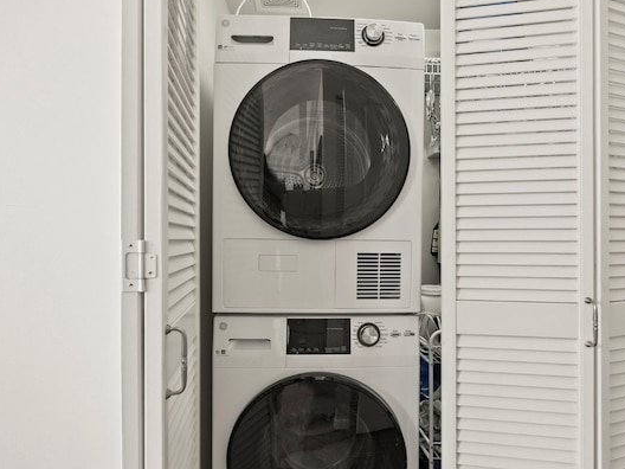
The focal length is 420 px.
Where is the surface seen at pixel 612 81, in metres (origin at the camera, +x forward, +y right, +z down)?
(1.23, 0.89, -0.45)

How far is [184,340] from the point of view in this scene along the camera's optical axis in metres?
1.02

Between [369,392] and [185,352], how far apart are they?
73 cm

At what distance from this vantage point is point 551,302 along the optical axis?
4.05ft

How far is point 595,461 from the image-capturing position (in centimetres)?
120

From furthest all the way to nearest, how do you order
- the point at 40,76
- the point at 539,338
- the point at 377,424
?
the point at 377,424 → the point at 539,338 → the point at 40,76

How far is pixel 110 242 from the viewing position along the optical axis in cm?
83

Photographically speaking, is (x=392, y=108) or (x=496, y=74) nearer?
(x=496, y=74)

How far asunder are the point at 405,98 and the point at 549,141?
0.53 metres

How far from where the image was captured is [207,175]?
1798 mm

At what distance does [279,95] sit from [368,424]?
4.02 ft

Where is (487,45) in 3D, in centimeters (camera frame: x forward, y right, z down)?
(129, 53, -58)

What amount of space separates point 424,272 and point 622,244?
111 centimetres

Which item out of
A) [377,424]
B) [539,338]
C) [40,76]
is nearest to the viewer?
[40,76]

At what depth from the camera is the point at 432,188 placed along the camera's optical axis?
2370 millimetres

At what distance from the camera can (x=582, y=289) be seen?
1.20 m

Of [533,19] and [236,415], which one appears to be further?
[236,415]

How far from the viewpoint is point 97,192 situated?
32.7 inches

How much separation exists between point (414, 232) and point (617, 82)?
0.76 metres

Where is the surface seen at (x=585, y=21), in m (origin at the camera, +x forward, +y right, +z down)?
(1.22, 0.79, -0.62)

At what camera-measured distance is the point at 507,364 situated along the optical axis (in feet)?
4.14

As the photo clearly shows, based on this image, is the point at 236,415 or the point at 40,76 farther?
the point at 236,415

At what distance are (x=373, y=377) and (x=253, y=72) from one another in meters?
1.19
